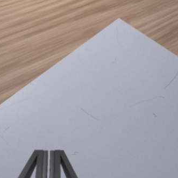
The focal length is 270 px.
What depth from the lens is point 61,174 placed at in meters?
0.215

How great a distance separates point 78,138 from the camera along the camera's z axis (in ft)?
0.789

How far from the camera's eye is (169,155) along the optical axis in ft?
0.842

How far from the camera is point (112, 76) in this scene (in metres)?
0.302

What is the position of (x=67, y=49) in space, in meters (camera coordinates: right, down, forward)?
(-0.026, -0.045, 0.309)

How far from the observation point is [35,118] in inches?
9.49

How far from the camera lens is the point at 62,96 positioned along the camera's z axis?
265 mm

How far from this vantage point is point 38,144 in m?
0.226

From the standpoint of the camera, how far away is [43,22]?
12.94 inches

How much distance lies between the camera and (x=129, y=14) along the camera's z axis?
1.268ft

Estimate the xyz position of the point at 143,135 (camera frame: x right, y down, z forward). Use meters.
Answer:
(0.052, 0.045, 0.263)
